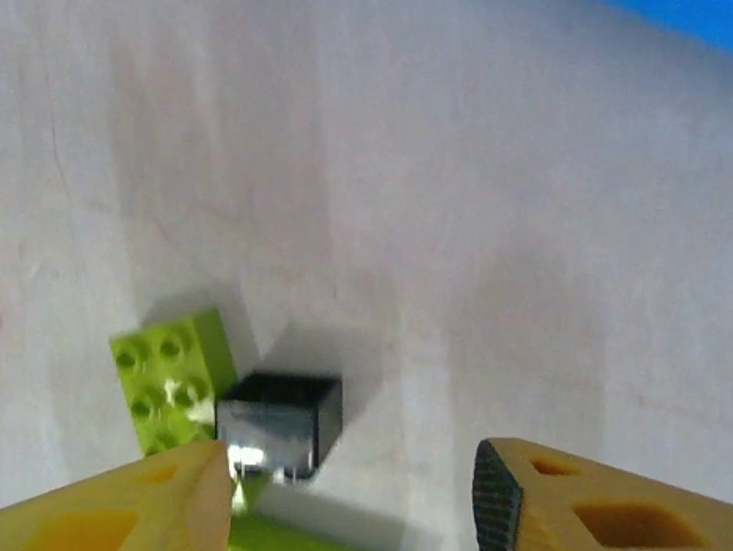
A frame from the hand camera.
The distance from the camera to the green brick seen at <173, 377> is 19 cm.
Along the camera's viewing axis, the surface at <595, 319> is 19 cm out.
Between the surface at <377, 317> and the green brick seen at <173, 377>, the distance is 7 cm.
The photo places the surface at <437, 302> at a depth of 20 cm.
